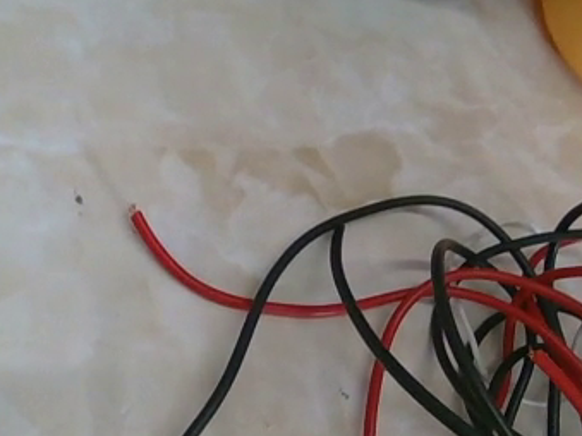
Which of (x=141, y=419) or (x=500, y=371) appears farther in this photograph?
(x=500, y=371)

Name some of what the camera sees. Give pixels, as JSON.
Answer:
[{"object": "cables", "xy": [531, 357]}]

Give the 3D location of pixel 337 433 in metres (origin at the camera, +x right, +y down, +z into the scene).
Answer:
(0.012, 0.058, 0.179)

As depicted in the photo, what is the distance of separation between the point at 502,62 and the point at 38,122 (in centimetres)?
17.9

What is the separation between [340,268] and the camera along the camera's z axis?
0.192m

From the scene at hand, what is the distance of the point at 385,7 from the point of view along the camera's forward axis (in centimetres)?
24.8

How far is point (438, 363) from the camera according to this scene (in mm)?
203

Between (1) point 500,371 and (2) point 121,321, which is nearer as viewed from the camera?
(2) point 121,321

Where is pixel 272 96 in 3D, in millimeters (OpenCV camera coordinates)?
(-6, -37, 209)

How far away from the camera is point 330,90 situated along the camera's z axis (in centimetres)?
22.1

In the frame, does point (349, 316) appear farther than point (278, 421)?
Yes

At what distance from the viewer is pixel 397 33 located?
9.69 inches

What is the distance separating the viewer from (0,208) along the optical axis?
0.158 meters

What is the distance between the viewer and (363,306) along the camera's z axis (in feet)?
0.641

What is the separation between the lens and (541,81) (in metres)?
0.276

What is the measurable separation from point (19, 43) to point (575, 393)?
0.574 feet

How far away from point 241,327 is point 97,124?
0.066 metres

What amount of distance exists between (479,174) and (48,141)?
0.477 feet
